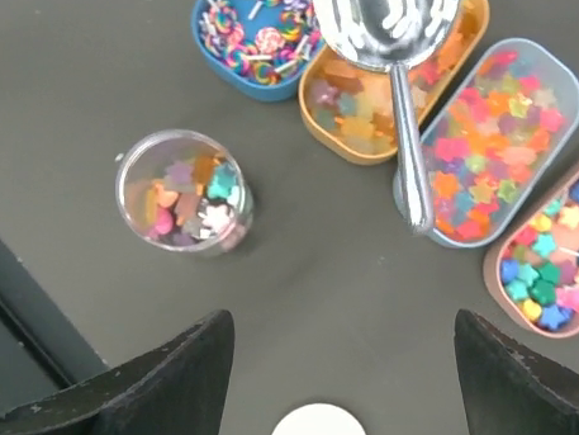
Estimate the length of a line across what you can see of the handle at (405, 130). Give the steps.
Actual size ≈ 6.8 cm
Endpoints: (394, 64), (423, 234)
Size in the image = √((423 - 394)² + (234 - 64)²) = 172 px
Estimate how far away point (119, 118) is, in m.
0.43
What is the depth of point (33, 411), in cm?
7.6
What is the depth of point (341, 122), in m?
0.43
